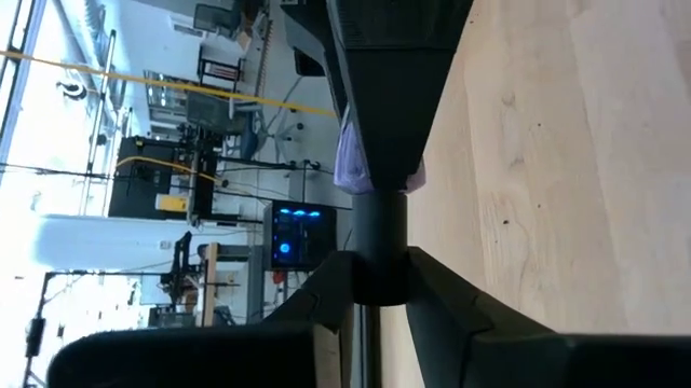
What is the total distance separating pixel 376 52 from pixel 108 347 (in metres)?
0.06

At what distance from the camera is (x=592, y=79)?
214mm

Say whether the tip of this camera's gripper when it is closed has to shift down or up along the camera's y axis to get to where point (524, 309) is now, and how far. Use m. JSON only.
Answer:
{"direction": "down", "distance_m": 0.059}

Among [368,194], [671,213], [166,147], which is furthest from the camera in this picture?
[166,147]

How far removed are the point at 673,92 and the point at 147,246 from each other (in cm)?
365.3

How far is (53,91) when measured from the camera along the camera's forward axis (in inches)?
150.99

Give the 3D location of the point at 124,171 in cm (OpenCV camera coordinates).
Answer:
(-158.1, -18.1, 245.1)

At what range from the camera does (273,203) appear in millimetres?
2488

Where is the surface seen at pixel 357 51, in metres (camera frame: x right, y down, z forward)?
(0.002, -0.028, 0.067)

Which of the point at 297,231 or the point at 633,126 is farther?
the point at 297,231

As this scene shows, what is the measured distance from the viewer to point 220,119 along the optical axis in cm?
344.0

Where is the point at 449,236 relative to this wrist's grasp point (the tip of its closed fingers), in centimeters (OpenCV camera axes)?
(8.1, 1.6, 20.4)

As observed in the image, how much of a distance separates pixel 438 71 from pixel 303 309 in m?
0.05

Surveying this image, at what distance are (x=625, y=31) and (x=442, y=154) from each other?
0.16 m

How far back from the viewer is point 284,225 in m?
2.48

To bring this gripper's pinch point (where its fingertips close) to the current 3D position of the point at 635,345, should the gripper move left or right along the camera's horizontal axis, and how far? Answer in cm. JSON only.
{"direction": "right", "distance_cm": 1.9}

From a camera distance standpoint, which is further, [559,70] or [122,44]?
[122,44]

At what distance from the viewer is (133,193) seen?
2.50 meters

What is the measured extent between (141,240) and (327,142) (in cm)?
194.1

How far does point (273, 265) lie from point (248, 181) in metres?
1.32

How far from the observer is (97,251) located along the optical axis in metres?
3.05

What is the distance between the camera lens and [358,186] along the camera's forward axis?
0.09 meters

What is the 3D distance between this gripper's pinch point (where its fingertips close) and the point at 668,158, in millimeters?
171

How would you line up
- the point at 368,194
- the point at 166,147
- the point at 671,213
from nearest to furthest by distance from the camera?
1. the point at 368,194
2. the point at 671,213
3. the point at 166,147

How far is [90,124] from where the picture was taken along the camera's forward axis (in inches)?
159.49

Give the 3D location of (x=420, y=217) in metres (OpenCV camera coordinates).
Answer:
(0.073, 0.020, 0.354)

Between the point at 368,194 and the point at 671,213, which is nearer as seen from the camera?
the point at 368,194
